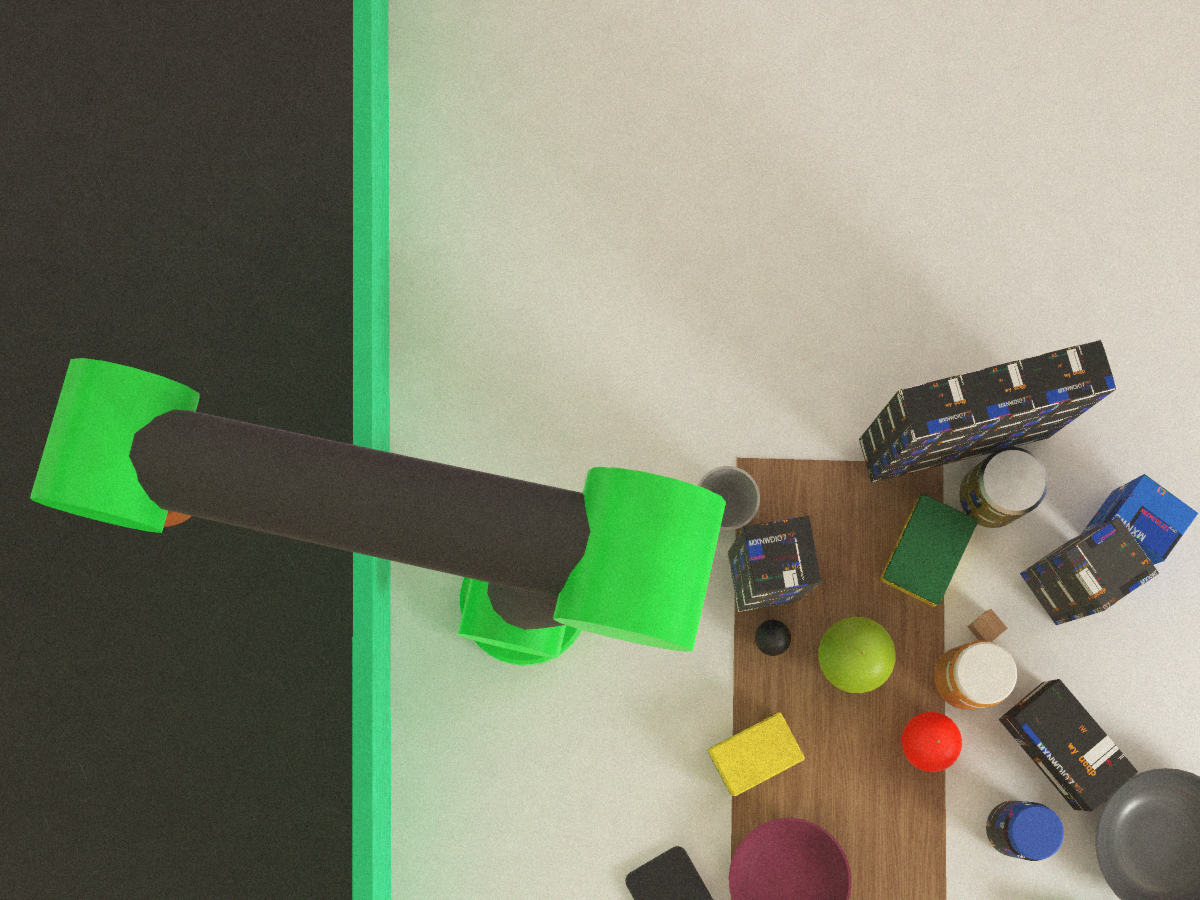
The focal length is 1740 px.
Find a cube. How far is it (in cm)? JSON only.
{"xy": [987, 626], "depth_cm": 191.3}
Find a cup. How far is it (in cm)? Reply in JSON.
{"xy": [734, 493], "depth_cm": 196.0}
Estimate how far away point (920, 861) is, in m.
1.89
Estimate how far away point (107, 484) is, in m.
1.37
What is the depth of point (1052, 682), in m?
1.87
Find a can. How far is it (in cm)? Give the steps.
Position in the image: (1003, 487)
Opposite edges: (983, 460), (1023, 514)
Size in the image = sqrt((1023 - 983)^2 + (514 - 460)^2) = 67 px
True size: about 7.2 cm
Distance from the camera = focal length * true size / size in the image = 1740 * 7.2 / 67 = 187.0 cm
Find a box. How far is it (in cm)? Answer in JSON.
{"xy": [985, 410], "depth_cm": 171.3}
